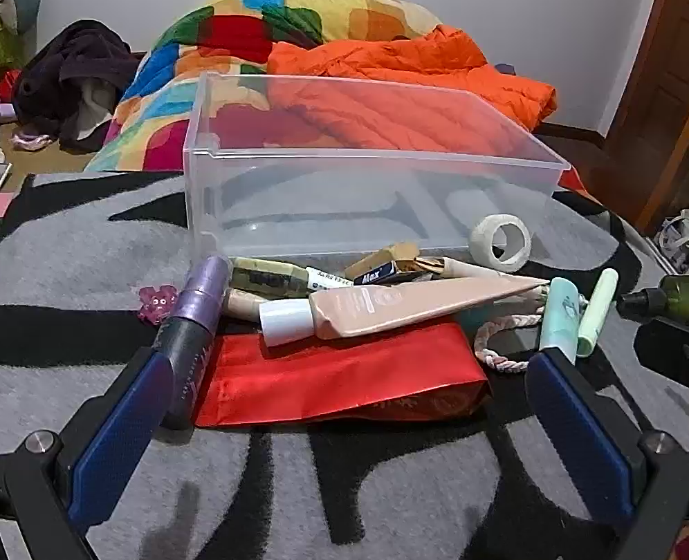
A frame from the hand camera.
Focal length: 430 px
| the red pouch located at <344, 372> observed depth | 18.1 centimetres. |
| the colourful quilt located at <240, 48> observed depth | 73.8 centimetres. |
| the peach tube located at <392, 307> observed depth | 19.9 centimetres. |
